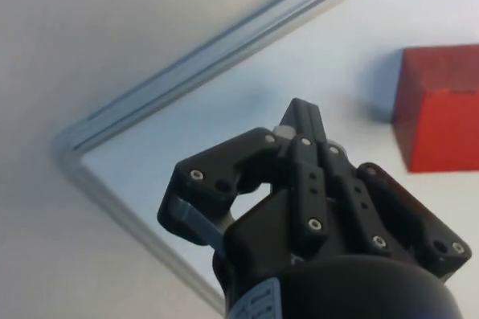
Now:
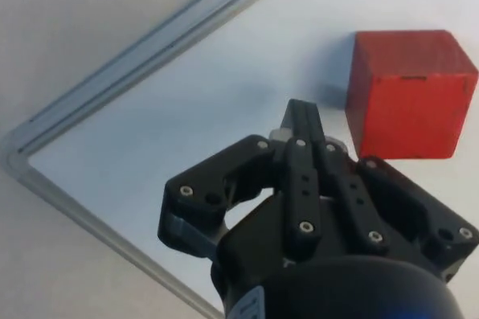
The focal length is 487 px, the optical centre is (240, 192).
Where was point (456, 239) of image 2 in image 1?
moved
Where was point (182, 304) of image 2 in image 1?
[206, 309]
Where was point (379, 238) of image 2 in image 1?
moved
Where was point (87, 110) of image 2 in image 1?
[143, 112]
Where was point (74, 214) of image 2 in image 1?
[116, 213]
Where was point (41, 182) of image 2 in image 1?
[89, 180]
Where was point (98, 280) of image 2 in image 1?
[129, 280]
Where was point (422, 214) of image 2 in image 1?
moved
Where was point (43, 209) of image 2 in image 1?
[87, 206]
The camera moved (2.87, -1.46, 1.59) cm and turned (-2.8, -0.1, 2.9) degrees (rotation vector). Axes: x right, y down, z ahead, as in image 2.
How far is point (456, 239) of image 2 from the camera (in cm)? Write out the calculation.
In image 1: it moved, so can't triangulate
Estimated depth ≈ 15.5 cm
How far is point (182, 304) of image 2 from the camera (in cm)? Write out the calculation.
In image 1: (206, 309)
Lens distortion: small
Without the rotation = (206, 309) rotated by (2.8, 0.1, -2.9) degrees = (213, 286)
Parallax in x = 213 - 182 = 31 px
Pixels from centre = 213 - 240 = -27 px
Depth = (focal length · move right - pixels from centre · move ahead) / parallax = (487 · 2.87 - (-27) · 1.59) / 31 = (1397.69 - (-42.93)) / 31 = 1440.62 / 31 = 46.5 cm
